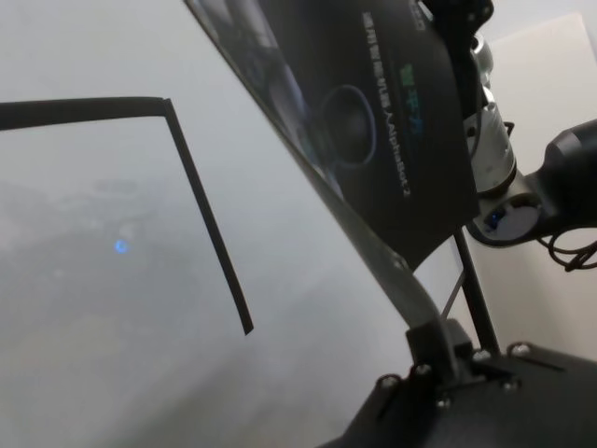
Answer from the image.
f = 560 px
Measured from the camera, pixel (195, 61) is 53 cm away.
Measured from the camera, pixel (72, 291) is 35 cm away.
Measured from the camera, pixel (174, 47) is 51 cm away.
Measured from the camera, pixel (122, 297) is 38 cm away.
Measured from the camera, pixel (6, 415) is 29 cm away.
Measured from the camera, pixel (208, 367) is 44 cm away.
